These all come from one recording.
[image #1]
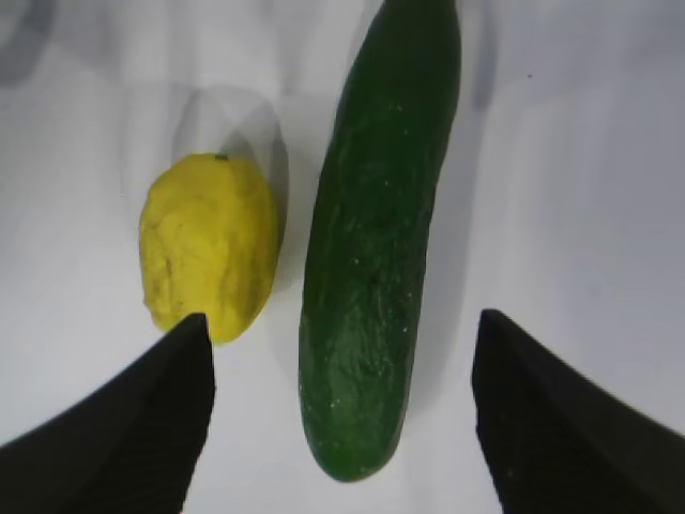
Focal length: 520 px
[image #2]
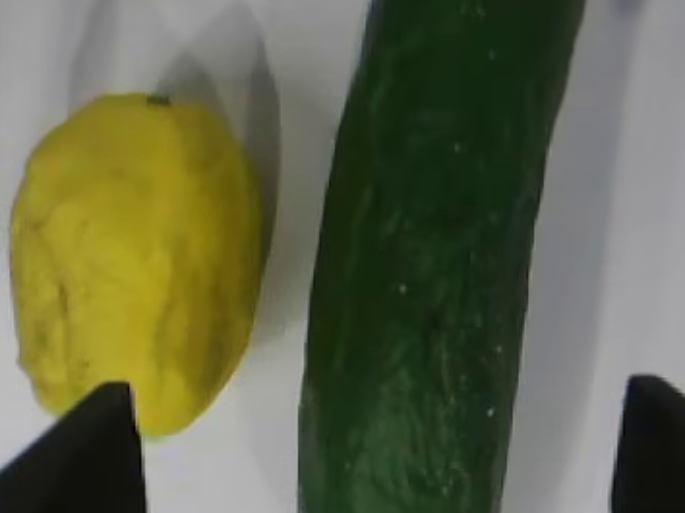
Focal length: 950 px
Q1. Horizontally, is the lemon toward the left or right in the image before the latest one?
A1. Left.

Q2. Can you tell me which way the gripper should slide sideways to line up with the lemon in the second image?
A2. Left.

